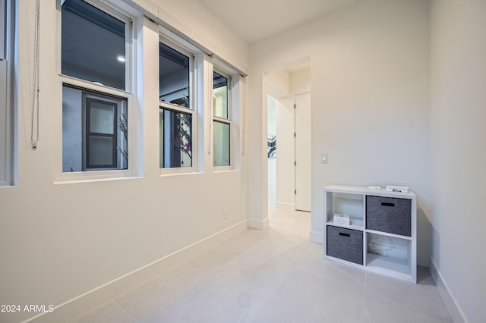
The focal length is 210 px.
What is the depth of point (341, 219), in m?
2.236
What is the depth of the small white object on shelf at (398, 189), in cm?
205.7
